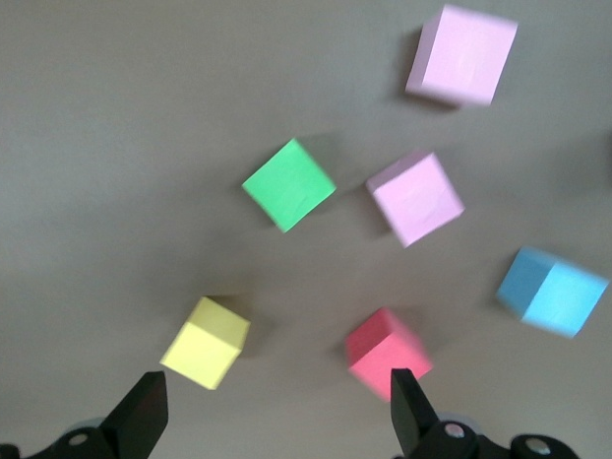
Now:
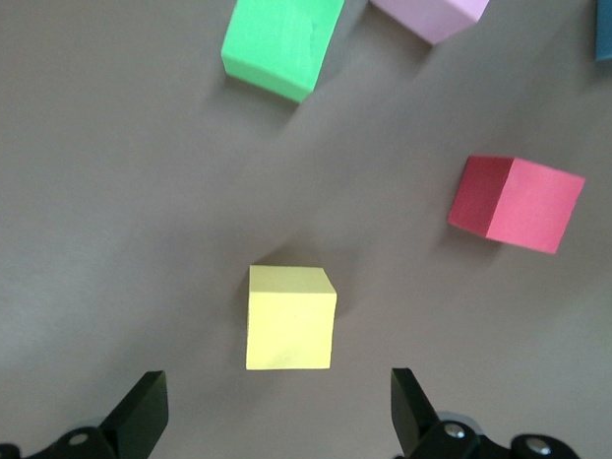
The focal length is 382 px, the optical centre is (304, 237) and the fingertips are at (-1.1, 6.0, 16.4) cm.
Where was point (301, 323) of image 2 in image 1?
[208, 355]
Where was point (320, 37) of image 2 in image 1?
[306, 206]
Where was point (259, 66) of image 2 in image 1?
[261, 202]
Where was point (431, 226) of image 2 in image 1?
[333, 337]
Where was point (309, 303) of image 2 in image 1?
[219, 347]
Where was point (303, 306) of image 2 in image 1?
[215, 346]
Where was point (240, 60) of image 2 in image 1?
[251, 193]
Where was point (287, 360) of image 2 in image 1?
[189, 372]
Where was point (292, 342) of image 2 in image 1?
[197, 363]
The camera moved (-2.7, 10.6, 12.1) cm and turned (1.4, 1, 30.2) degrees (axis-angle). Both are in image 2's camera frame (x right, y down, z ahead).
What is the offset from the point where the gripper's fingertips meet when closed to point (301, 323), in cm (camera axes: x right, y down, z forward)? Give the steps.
Match in image 1: (208, 355)
Lens distortion: small
Corrected for the turn = (208, 355) rotated by (-1.4, -1, -30.2) degrees = (276, 400)
Parallax in y = 400 - 323 = 77 px
Pixels from centre = 400 - 237 = 163 px
Depth = (focal length · move down - pixels from centre · move ahead) / parallax = (382 · 10.6 - 163 · 12.1) / 77 = (4049.2 - 1972.3) / 77 = 2076.9 / 77 = 27.0 cm
Right of the camera = (x - centre x) · depth / focal length = (301 - 304) · 27.0 / 382 = -0.2 cm
Down from the camera = (y - centre y) · depth / focal length = (323 - 237) · 27.0 / 382 = 6.1 cm
From the fingertips = (right, down, depth) - fingertips = (-0.2, 6.1, 27.0) - (-1.1, 6.0, 16.4) = (0.9, 0.1, 10.6) cm
Would closing now pinch that exact spot? no
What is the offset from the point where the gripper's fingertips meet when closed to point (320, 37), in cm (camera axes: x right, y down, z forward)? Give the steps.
Match in image 1: (306, 206)
Lens distortion: small
Corrected for the turn = (306, 206) rotated by (-1.4, -1, -30.2) degrees = (286, 220)
Parallax in y = 220 - 37 = 183 px
Pixels from centre = 220 - 237 = -17 px
Depth = (focal length · move down - pixels from centre · move ahead) / parallax = (382 · 10.6 - (-17) · 12.1) / 183 = (4049.2 - (-205.7)) / 183 = 4254.9 / 183 = 23.3 cm
Right of the camera = (x - centre x) · depth / focal length = (320 - 304) · 23.3 / 382 = 1.0 cm
Down from the camera = (y - centre y) · depth / focal length = (37 - 237) · 23.3 / 382 = -12.2 cm
From the fingertips = (right, down, depth) - fingertips = (1.0, -12.2, 23.3) - (-1.1, 6.0, 16.4) = (2.1, -18.2, 6.9) cm
Would closing now pinch that exact spot? no
